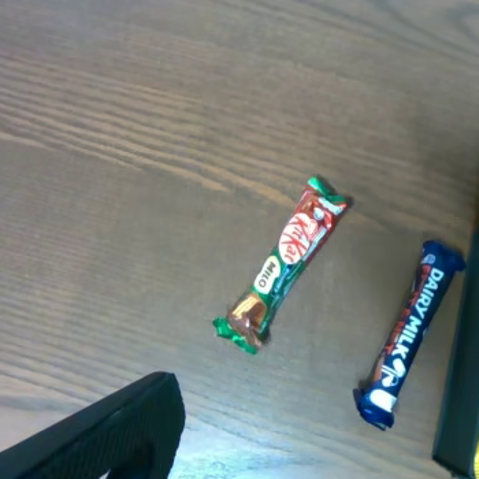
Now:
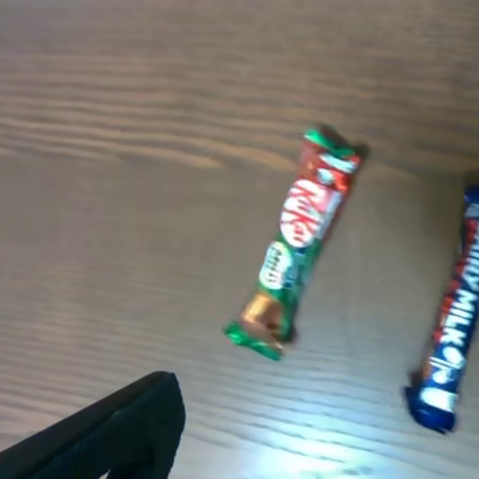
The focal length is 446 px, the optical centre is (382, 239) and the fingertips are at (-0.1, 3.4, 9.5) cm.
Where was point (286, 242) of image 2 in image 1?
[279, 258]
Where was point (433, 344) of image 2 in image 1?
[384, 355]
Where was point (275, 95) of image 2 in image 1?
[286, 146]
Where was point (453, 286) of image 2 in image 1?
[406, 313]
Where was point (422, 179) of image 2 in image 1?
[390, 231]
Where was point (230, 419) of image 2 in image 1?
[198, 404]
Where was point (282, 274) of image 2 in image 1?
[271, 282]
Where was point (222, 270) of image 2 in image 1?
[213, 274]
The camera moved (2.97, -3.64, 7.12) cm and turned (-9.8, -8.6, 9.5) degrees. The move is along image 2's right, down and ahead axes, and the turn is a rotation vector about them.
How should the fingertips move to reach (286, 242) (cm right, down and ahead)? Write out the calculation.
Match in image 1: (279, 258)
Lens distortion: small
With the camera's turn undone = (279, 258) rotated by (9.8, 8.6, -9.5) degrees = (345, 193)
Disparity in x = 345 - 286 = 59 px
Pixels from centre = 345 - 382 = -37 px
Depth = (focal length * move right - pixels from centre * move ahead) / disparity = (446 * 2.97 - (-37) * 7.12) / 59 = (1324.62 - (-263.44)) / 59 = 1588.06 / 59 = 26.9 cm
Right of the camera = (x - centre x) * depth / focal length = (286 - 382) * 26.9 / 446 = -5.8 cm
Down from the camera = (y - centre y) * depth / focal length = (242 - 239) * 26.9 / 446 = 0.2 cm
From the fingertips = (right, down, depth) - fingertips = (-5.8, 0.2, 26.9) - (-0.1, 3.4, 9.5) = (-5.7, -3.2, 17.4) cm
If I closed now, would that point be between the fingertips? no
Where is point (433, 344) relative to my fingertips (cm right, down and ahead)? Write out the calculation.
Match in image 1: (384, 355)
Lens distortion: small
With the camera's turn undone = (384, 355) rotated by (9.8, 8.6, -9.5) degrees = (463, 270)
Disparity in y = 270 - 344 = -74 px
Pixels from centre = 270 - 239 = 31 px
Depth = (focal length * move down - pixels from centre * move ahead) / disparity = (446 * (-3.64) - 31 * 7.12) / (-74) = (-1623.44 - 220.72) / (-74) = -1844.16 / (-74) = 24.9 cm
Right of the camera = (x - centre x) * depth / focal length = (433 - 382) * 24.9 / 446 = 2.8 cm
Down from the camera = (y - centre y) * depth / focal length = (344 - 239) * 24.9 / 446 = 5.9 cm
From the fingertips = (right, down, depth) - fingertips = (2.8, 5.9, 24.9) - (-0.1, 3.4, 9.5) = (2.9, 2.5, 15.4) cm
If I closed now, would that point be between the fingertips? no
